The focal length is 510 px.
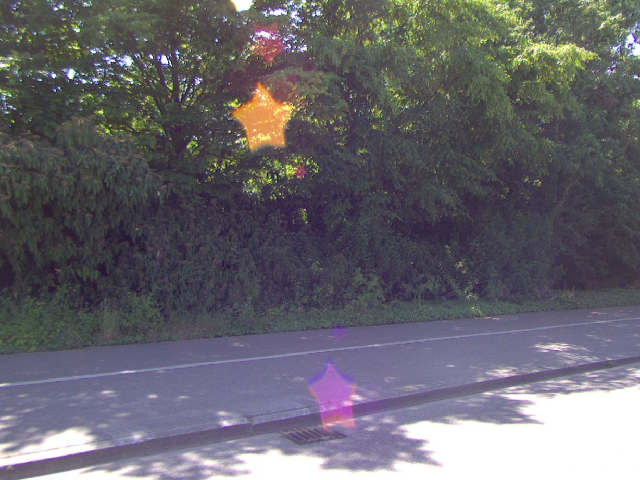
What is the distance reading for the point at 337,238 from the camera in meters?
12.2

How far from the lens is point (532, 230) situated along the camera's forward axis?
15.1 meters

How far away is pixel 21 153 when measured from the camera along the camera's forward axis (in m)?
7.85

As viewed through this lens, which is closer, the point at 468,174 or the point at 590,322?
the point at 590,322

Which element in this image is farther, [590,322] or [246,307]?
[590,322]

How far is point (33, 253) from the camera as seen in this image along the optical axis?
8.80 meters

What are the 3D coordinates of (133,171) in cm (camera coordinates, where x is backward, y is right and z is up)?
(-886, -322, 114)

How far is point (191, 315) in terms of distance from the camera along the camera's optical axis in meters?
9.79

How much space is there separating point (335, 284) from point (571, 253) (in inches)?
399

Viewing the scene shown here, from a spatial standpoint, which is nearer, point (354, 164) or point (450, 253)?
point (354, 164)

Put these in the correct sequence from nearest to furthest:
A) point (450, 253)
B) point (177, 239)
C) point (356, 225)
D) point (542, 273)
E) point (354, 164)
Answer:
point (177, 239) < point (356, 225) < point (354, 164) < point (450, 253) < point (542, 273)

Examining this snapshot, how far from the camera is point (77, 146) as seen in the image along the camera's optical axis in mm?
8980

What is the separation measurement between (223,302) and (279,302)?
1.22m

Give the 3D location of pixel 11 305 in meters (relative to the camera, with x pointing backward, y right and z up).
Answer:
(-8.77, -5.29, -1.08)

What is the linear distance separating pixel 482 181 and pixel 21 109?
12.2 meters

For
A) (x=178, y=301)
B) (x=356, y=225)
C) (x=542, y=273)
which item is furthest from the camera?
(x=542, y=273)

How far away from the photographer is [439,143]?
12.8 metres

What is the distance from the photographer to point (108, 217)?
32.5 ft

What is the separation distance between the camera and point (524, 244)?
15.0 meters

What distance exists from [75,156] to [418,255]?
28.9 feet

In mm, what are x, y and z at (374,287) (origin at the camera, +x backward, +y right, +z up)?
(-11361, 1213, -1009)

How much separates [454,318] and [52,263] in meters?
8.56

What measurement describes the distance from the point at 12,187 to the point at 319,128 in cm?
591
